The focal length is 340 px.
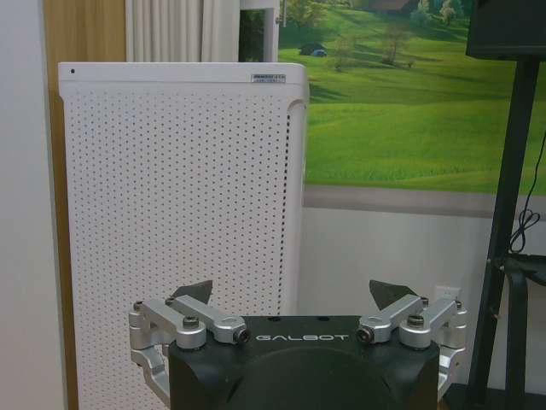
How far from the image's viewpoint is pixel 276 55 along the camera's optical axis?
117.8cm

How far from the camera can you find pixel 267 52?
118.1 centimetres

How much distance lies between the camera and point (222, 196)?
0.74m

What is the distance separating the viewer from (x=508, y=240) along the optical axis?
39.91 inches

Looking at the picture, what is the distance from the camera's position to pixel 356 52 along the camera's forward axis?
44.67 inches

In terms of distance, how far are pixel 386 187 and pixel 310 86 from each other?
443mm

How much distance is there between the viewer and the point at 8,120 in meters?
0.82

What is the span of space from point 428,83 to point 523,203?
1.699ft

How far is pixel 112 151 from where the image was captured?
0.77m

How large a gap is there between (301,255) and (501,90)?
87.1 cm

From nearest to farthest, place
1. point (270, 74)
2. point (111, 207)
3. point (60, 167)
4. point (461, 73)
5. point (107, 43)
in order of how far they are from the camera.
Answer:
point (270, 74) → point (111, 207) → point (60, 167) → point (107, 43) → point (461, 73)

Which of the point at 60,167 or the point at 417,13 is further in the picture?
the point at 417,13

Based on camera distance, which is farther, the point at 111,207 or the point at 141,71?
the point at 111,207

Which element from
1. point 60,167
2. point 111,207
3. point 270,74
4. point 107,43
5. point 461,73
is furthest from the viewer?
point 461,73

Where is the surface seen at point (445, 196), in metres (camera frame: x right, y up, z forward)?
(0.596, 0.048, 1.160)

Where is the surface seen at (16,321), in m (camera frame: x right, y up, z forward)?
(-0.706, -0.303, 0.915)

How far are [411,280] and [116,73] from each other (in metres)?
1.13

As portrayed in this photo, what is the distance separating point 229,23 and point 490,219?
43.07 inches

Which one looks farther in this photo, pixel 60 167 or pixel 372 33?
pixel 372 33

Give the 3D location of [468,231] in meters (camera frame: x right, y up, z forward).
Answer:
(0.680, -0.073, 1.166)

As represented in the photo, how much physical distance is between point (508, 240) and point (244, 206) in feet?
2.73

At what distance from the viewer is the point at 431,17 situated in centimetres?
108.1

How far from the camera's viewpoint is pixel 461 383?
1223 millimetres
